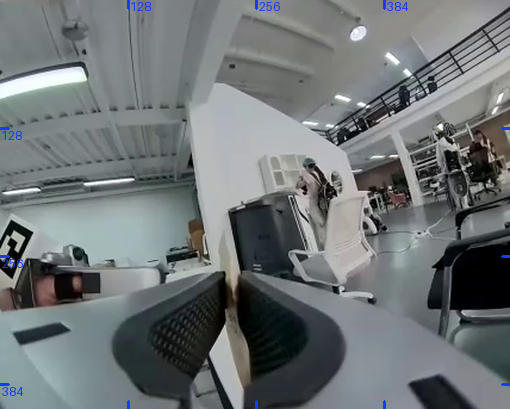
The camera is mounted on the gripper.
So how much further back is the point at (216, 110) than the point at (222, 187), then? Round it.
1.1 m
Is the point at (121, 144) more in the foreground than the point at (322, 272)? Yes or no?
no
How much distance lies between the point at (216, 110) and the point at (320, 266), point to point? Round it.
3.0 m
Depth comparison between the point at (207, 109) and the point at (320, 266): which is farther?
the point at (207, 109)
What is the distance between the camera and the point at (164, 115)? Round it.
2.1 m
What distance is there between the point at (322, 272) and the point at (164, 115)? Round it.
2.5 m
